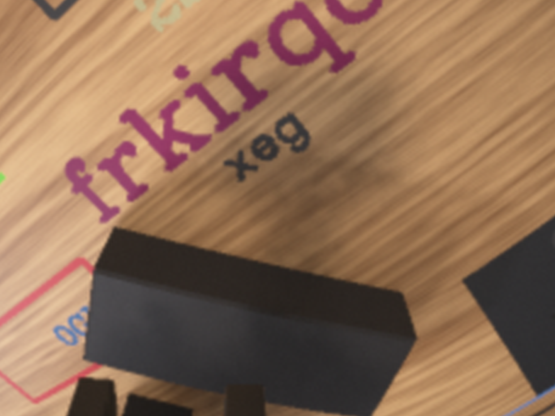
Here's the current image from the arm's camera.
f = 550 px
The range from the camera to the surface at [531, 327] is 24 centimetres.
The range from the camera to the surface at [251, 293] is 20 centimetres.
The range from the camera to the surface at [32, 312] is 24 centimetres.
